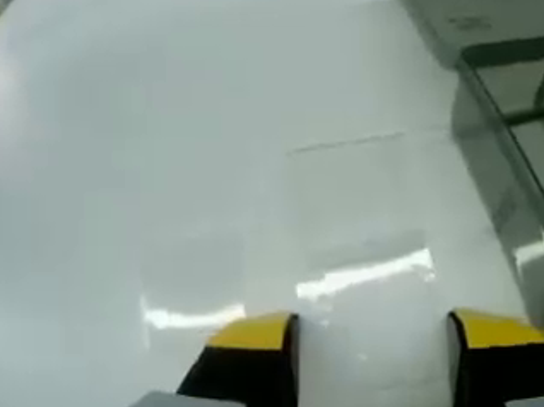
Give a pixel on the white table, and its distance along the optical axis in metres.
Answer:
(180, 101), 0.209 metres

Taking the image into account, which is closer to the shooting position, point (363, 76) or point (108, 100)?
point (363, 76)

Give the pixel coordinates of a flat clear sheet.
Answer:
[353, 195]

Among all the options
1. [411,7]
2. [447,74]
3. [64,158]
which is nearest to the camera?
[411,7]

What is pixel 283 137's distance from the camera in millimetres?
176

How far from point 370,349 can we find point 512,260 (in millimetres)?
65

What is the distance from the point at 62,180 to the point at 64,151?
1.00 inches

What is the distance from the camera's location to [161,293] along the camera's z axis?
15.5 cm

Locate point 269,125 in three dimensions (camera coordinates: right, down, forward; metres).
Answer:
(-0.002, -0.039, 0.182)

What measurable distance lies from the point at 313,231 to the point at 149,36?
0.214m

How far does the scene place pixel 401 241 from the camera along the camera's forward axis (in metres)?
0.137

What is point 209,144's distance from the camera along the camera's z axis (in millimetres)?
186

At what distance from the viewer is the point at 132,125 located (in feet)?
0.691

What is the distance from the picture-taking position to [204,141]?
0.188m

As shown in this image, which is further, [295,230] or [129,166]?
[129,166]

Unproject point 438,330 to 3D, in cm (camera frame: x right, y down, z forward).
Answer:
(5.7, 4.8, 11.7)

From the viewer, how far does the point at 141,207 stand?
0.179 meters

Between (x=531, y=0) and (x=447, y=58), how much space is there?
0.429 ft

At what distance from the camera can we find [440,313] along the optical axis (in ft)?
0.393
